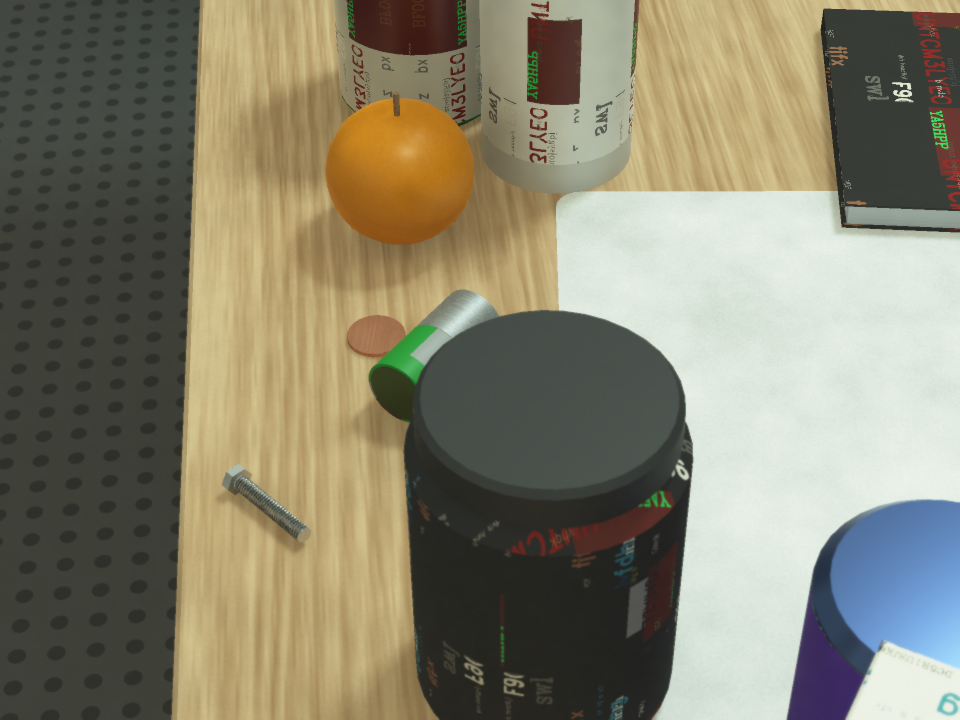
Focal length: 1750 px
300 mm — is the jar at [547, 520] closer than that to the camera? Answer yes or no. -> No.
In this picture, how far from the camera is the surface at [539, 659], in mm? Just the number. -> 488
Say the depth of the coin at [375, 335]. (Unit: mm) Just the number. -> 671
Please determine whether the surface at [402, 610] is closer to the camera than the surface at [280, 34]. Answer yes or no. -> Yes.
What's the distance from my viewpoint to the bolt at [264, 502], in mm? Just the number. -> 601
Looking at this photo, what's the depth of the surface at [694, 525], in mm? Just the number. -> 600
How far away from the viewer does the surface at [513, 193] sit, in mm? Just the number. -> 739
